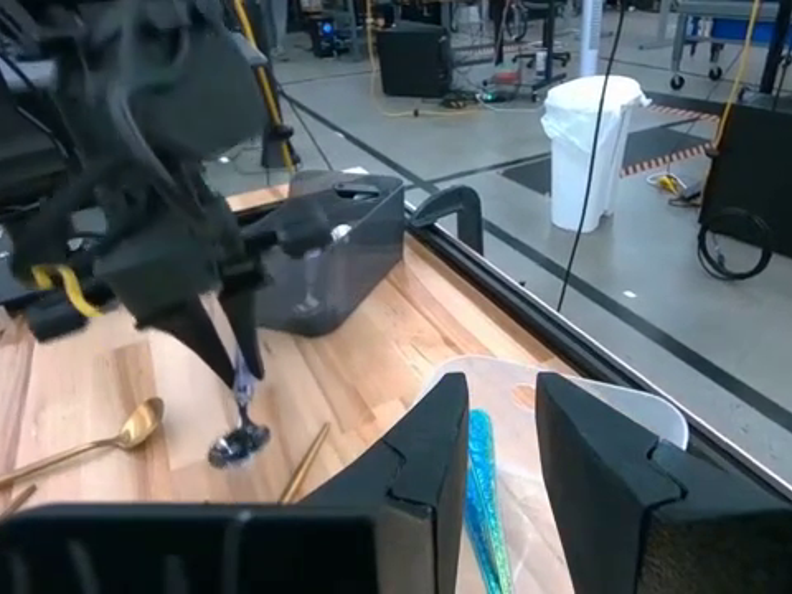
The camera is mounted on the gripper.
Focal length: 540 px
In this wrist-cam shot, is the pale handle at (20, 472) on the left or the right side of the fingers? left
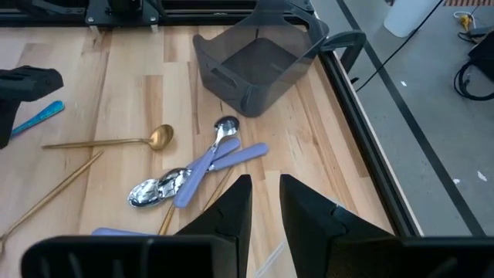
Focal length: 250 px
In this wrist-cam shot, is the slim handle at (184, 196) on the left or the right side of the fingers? left
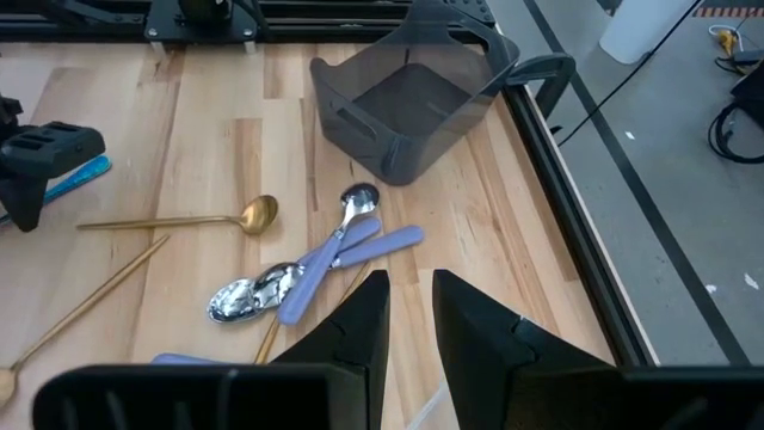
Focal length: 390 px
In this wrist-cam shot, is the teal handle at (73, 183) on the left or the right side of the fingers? left
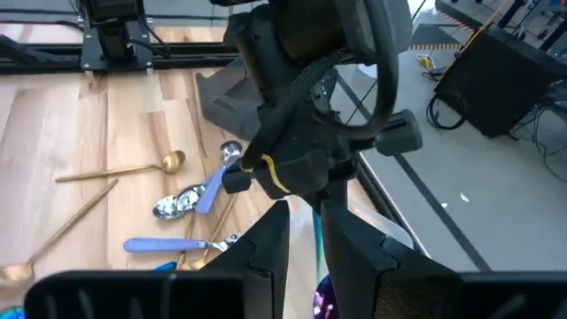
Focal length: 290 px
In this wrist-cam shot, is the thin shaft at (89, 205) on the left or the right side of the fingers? left
